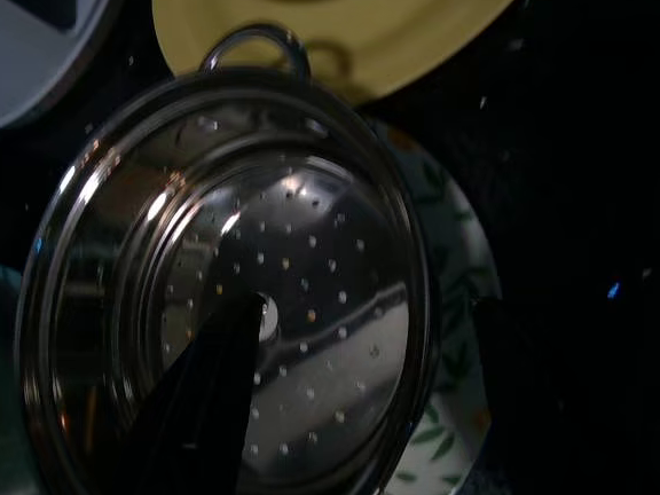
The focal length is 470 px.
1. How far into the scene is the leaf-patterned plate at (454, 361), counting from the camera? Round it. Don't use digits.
Seventeen centimetres.
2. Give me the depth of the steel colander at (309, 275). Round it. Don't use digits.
Nineteen centimetres.
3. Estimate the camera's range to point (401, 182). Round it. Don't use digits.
Twelve centimetres.
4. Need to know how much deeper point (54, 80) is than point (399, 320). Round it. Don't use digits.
Eleven centimetres.
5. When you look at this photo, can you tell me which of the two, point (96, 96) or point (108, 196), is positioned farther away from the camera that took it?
Point (96, 96).
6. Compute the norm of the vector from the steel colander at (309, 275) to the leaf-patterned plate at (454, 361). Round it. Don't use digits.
Seven centimetres.
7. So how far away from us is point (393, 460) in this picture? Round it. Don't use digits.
Eleven centimetres.
